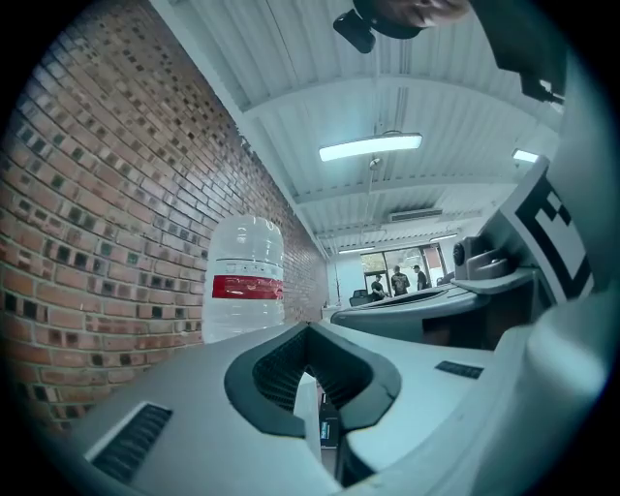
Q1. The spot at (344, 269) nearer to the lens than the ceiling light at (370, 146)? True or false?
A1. False.

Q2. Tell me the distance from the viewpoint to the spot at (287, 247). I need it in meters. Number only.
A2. 1.816

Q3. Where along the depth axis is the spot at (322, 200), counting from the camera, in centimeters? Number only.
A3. 251.1

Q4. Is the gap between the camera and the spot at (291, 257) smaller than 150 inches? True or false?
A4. True.

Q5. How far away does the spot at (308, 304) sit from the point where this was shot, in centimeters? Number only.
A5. 235.6

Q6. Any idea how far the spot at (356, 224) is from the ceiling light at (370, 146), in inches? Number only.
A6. 95.6

